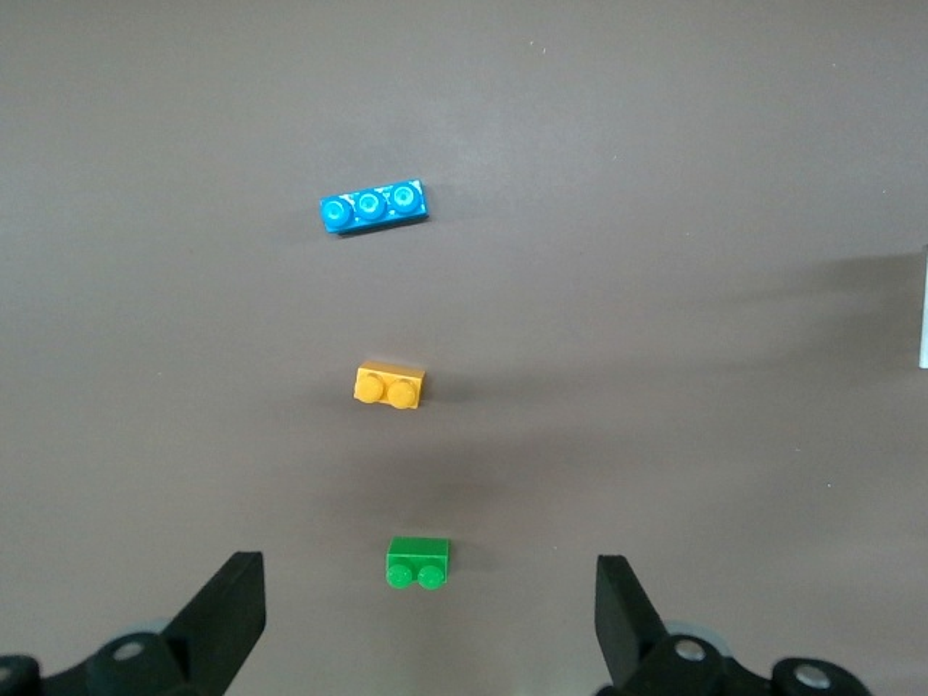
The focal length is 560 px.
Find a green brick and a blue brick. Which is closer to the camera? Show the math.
Green brick: at (413, 557), depth: about 58.2 cm
Blue brick: at (395, 203), depth: about 50.4 cm
Compare the depths: 50.4 < 58.2
Answer: blue brick
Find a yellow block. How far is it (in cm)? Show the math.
Pixel: (382, 383)
Edges: (357, 379), (420, 391)
Size in the image = sqrt((420 - 357)^2 + (391 - 379)^2) = 64 px
Actual size: about 6.1 cm
Depth = focal length * actual size / size in the image = 560 * 6.1 / 64 = 53.4 cm
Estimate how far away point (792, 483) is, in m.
0.605
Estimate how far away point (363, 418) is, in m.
0.591
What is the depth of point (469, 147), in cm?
54.0
